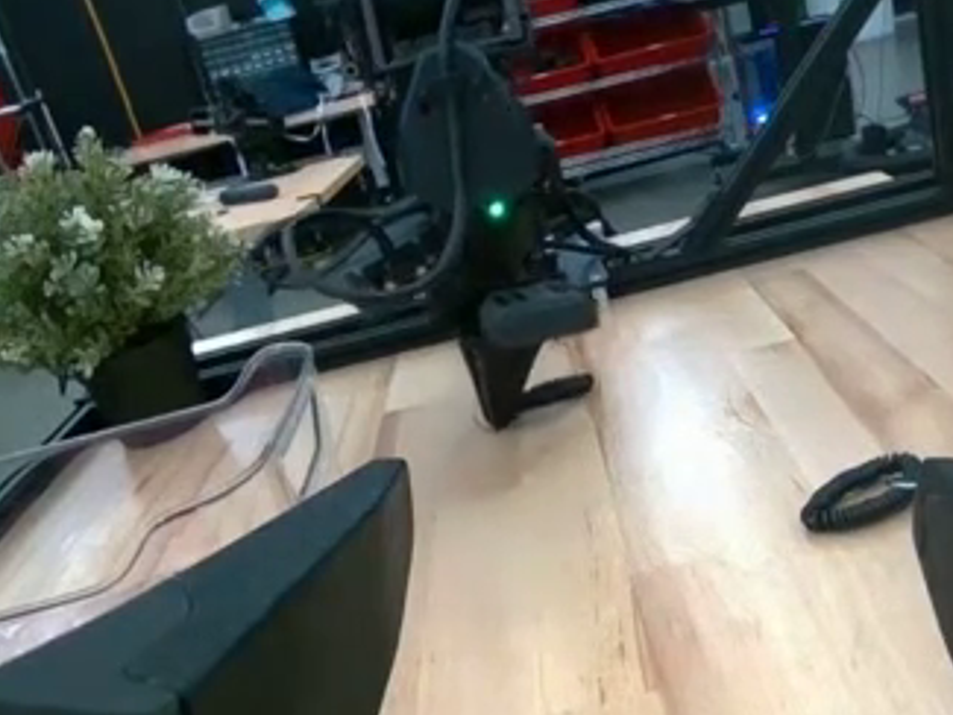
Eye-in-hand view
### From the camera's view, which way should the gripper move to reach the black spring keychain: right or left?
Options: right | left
right

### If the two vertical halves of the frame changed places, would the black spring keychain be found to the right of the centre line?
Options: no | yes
no

